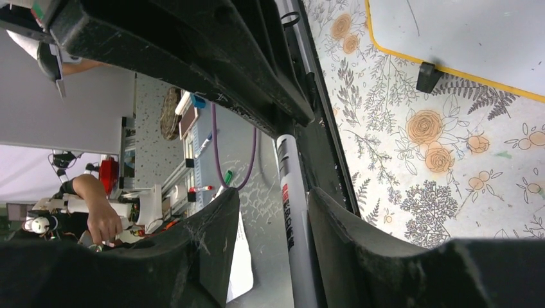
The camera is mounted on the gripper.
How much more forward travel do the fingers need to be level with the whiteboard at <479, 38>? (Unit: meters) Approx. 0.143 m.
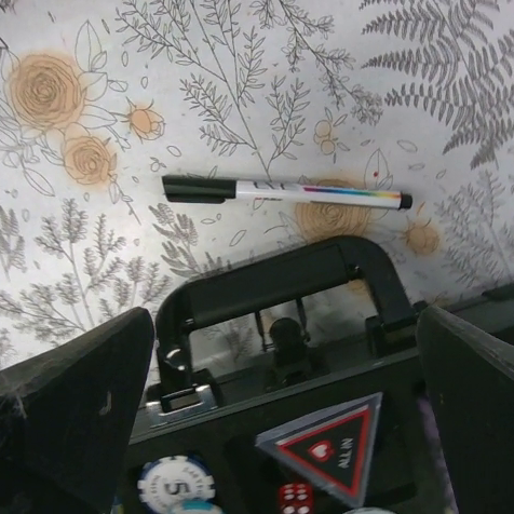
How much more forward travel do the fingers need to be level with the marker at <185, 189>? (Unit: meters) Approx. 0.112 m.
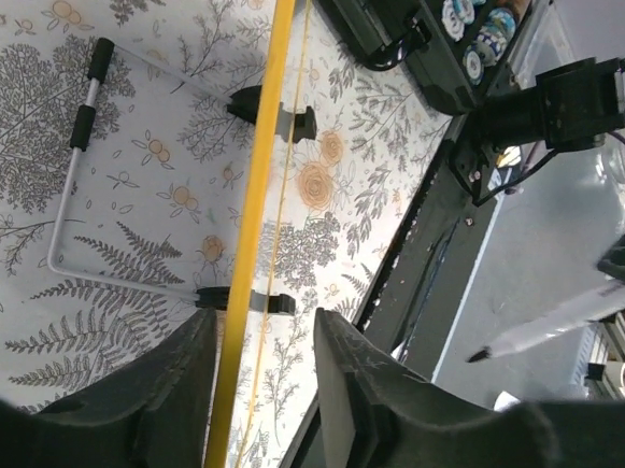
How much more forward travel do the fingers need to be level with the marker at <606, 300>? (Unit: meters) Approx. 0.005 m.
